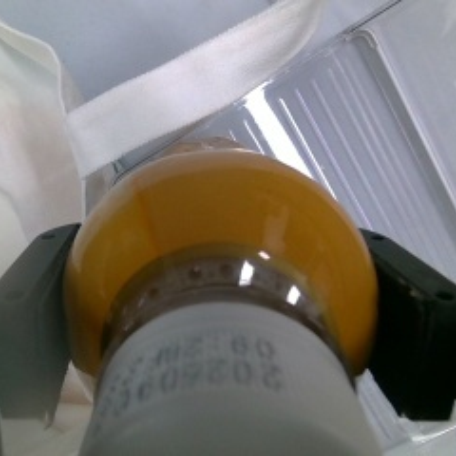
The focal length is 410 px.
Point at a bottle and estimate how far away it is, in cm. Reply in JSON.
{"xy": [219, 274], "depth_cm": 6.8}
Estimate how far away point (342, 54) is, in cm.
22.7
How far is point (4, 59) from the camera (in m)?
0.196
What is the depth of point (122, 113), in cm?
15.1
